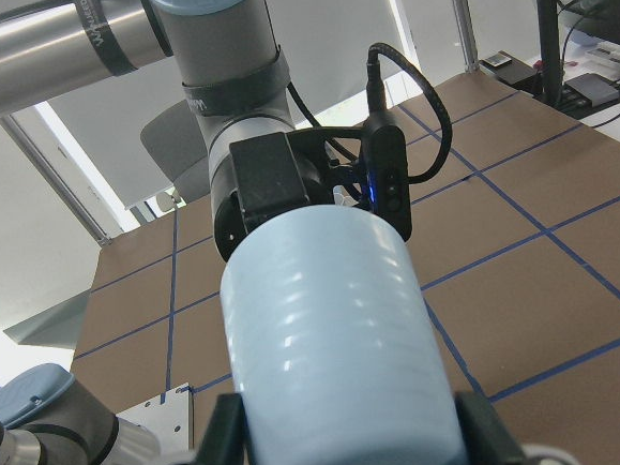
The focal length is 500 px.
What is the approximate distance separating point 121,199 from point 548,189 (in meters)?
2.154

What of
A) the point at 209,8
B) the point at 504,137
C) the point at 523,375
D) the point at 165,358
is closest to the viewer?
the point at 209,8

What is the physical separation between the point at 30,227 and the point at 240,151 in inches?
108.83

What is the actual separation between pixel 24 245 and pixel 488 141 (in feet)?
8.188

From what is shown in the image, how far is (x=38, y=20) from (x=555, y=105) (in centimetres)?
113.6

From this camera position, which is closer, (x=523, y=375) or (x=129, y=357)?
(x=523, y=375)

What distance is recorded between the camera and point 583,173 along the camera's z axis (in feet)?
3.003

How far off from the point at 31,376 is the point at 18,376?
28 millimetres

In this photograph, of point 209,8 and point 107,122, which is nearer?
point 209,8

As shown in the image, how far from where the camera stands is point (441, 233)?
3.071ft

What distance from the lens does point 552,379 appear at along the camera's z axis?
64.0cm

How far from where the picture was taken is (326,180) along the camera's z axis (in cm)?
32.9

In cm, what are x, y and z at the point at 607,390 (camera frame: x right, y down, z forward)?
(36.3, 19.3, 60.1)

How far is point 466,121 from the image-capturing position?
1214 millimetres

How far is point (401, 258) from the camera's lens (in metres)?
0.172

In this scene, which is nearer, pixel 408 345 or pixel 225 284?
pixel 408 345

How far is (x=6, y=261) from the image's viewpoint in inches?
106.47

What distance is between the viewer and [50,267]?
2764mm

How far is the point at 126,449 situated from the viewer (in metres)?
0.721

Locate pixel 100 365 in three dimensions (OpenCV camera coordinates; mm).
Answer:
(-435, 276, 1030)

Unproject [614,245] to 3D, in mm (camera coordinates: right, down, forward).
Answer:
(468, 21, 762)

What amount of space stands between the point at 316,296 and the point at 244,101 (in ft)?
0.815

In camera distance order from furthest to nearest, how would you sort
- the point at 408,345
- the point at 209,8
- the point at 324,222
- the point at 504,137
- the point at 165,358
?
the point at 504,137, the point at 165,358, the point at 209,8, the point at 324,222, the point at 408,345
